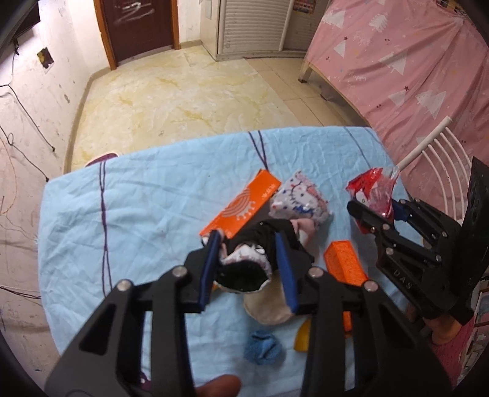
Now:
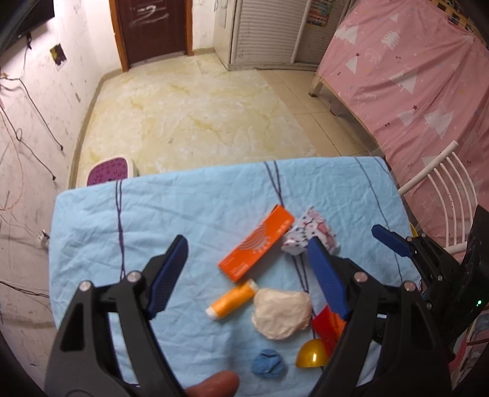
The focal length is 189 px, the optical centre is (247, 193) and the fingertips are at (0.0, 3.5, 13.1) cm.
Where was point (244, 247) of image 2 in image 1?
[226, 214]
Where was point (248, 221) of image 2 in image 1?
[232, 189]
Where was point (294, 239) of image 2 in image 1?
[281, 201]
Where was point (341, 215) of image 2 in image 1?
[332, 182]
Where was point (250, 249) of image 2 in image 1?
[233, 215]
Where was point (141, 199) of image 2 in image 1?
[124, 176]
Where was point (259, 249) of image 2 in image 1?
[243, 215]
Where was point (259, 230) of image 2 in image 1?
[242, 195]
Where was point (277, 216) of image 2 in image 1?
[261, 180]
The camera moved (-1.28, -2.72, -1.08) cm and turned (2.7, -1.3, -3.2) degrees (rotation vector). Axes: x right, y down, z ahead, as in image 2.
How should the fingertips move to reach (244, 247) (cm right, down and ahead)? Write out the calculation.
Same point in image 1: (226, 214)
Lens distortion: too large to triangulate
Depth by eye ~ 17.7 cm
Right of the camera ~ -0.3 cm
Down from the camera ~ 5.3 cm
Offset = (right, down, depth) - fingertips = (-0.3, 5.3, 17.7) - (0.0, 3.5, 13.1) = (-0.3, 1.8, 4.6) cm
Between the fingers? no
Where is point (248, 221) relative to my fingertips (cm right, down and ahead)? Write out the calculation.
Same point in image 1: (232, 189)
Lens distortion: small
Without the rotation = (232, 189) rotated by (-2.7, 1.3, 3.2) degrees = (236, 197)
Disparity in y = 197 - 221 = -24 px
Pixels from centre = 197 - 193 = 4 px
Depth = (focal length * move down - pixels from centre * move ahead) / disparity = (189 * (-2.72) - 4 * (-1.08)) / (-24) = (-514.08 - (-4.32)) / (-24) = -509.76 / (-24) = 21.2 cm
Right of the camera = (x - centre x) * depth / focal length = (248 - 247) * 21.2 / 189 = 0.1 cm
Down from the camera = (y - centre y) * depth / focal length = (221 - 193) * 21.2 / 189 = 3.1 cm
Offset = (right, down, depth) - fingertips = (0.1, 3.1, 21.2) - (0.0, 3.5, 13.1) = (0.1, -0.4, 8.1) cm
Between the fingers? no
